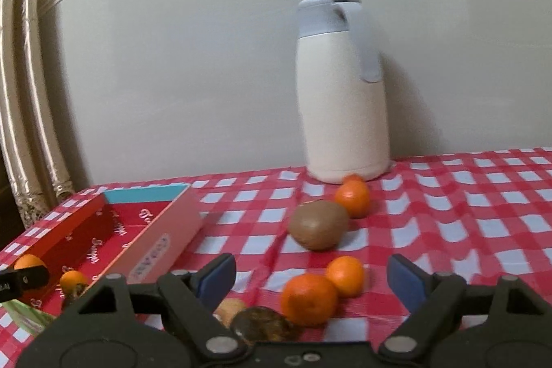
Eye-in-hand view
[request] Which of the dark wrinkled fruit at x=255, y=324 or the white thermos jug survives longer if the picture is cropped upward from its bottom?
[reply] the white thermos jug
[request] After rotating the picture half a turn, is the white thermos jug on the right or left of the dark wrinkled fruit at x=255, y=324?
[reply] left
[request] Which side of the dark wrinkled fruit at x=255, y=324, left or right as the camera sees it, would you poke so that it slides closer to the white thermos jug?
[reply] left
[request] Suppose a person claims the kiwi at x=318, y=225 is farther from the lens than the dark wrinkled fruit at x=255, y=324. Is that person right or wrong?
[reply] right
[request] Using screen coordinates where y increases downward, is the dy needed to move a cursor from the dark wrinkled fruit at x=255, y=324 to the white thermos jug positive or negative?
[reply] negative
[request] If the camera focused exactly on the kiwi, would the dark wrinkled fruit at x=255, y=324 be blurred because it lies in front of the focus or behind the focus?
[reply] in front of the focus
